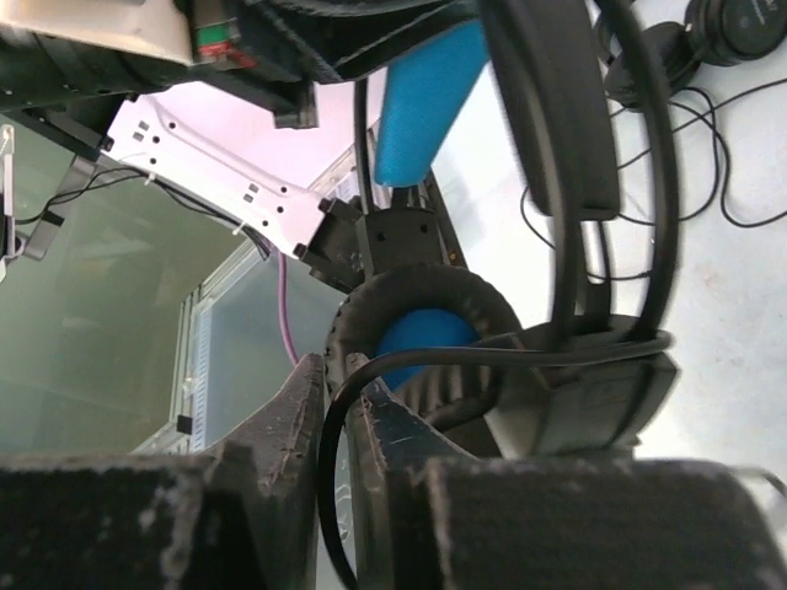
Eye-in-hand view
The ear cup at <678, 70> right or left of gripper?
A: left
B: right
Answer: B
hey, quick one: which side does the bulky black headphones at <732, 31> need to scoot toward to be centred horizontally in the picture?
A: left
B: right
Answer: A
